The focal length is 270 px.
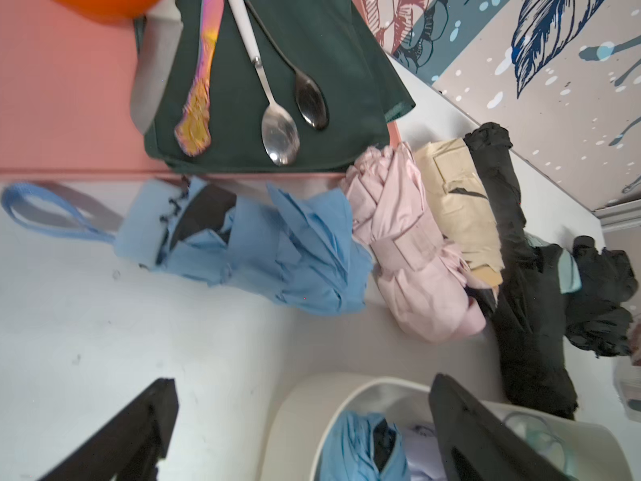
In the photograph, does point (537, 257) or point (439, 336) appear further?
point (537, 257)

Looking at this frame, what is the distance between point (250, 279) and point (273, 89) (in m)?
0.179

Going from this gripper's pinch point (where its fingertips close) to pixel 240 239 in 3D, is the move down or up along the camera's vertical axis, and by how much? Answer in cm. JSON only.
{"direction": "up", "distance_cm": 4.9}

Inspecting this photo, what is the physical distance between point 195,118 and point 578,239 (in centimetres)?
62.4

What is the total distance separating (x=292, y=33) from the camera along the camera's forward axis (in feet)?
0.893

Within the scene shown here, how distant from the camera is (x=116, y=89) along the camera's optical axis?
0.187m

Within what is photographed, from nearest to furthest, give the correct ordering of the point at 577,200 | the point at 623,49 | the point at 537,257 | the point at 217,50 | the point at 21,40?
the point at 21,40 → the point at 217,50 → the point at 537,257 → the point at 623,49 → the point at 577,200

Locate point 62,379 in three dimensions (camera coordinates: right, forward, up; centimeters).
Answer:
(-14.5, 14.3, -7.3)

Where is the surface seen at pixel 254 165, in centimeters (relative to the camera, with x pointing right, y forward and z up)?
(-5.6, 22.6, 6.0)

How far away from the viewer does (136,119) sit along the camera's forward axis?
18.7 centimetres

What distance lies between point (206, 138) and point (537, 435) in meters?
0.427

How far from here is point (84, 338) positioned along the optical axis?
5.97 inches

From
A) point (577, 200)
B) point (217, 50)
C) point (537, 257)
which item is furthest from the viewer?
point (577, 200)

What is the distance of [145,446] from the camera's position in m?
0.077

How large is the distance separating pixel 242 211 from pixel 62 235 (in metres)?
0.109

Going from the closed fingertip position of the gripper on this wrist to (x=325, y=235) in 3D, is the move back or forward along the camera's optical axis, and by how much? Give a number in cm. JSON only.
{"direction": "forward", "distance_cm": 8.0}

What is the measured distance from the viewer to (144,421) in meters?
0.075

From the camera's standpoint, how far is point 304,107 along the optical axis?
265mm

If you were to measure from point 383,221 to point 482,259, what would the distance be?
0.496 feet

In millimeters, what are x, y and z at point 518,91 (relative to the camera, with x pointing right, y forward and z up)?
(319, 452, 226)

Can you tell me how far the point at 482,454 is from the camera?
73mm

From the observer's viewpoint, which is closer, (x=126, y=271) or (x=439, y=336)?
(x=126, y=271)

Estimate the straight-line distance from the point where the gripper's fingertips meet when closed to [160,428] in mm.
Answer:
47

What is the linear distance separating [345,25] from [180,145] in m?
0.244

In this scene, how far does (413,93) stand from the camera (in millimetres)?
383

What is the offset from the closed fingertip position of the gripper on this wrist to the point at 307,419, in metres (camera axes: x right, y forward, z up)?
(-0.002, 0.055, -0.045)

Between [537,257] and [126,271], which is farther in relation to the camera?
[537,257]
